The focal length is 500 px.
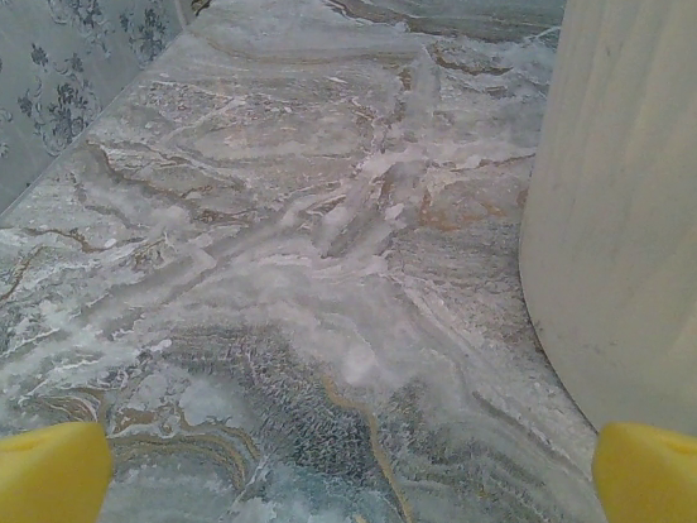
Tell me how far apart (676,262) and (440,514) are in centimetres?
9.1

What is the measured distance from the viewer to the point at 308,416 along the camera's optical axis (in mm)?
161

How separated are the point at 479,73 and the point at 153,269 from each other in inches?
8.22

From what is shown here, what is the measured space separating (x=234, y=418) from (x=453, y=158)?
0.509ft

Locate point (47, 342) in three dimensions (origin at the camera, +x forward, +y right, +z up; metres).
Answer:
(0.184, -0.114, -0.031)

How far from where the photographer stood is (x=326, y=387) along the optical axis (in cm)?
16.7

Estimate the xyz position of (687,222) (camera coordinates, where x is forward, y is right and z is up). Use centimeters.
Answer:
(9.9, 6.8, 0.8)

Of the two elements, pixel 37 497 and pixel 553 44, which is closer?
pixel 37 497

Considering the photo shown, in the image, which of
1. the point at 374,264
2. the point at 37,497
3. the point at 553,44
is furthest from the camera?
the point at 553,44

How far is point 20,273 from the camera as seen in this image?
207 mm

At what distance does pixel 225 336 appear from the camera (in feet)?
0.60

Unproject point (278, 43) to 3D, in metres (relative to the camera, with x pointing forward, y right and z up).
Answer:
(0.321, -0.046, 0.142)

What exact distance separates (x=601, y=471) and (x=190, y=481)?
0.377ft

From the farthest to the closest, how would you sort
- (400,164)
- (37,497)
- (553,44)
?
(553,44)
(400,164)
(37,497)

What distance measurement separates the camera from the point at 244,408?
0.536 ft

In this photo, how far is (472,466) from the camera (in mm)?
148

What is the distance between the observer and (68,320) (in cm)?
19.0

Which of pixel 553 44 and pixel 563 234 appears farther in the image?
pixel 553 44

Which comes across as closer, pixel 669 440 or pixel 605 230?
pixel 669 440

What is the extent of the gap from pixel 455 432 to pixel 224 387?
7.8 cm

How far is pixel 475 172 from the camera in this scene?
0.763 ft

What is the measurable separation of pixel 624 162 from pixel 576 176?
20 millimetres

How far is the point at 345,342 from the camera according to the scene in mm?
178
